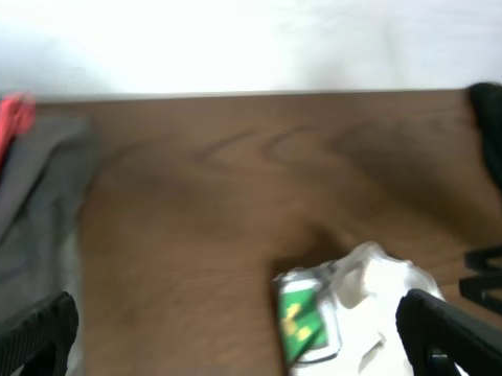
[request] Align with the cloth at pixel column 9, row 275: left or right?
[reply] Left.
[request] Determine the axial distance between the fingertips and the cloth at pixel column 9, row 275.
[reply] 5 in.
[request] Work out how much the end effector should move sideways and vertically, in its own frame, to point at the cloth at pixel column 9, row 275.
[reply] Left 7 in, then down 4 in.
